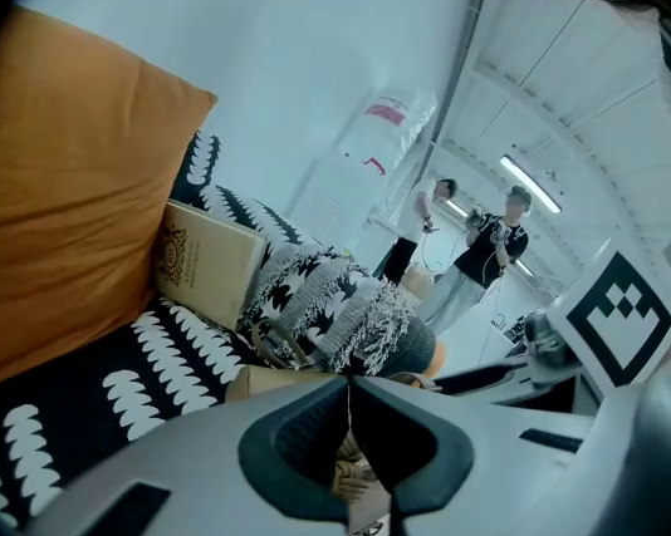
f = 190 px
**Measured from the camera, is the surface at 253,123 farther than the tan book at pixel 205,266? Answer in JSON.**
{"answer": true}

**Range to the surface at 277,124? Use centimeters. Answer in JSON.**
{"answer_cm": 49.4}

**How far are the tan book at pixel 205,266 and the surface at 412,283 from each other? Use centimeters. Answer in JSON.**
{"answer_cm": 413.5}

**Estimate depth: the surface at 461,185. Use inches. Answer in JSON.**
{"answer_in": 140.6}

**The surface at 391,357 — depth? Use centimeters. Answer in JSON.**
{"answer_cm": 26.3}

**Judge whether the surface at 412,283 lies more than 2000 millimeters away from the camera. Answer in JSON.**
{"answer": true}

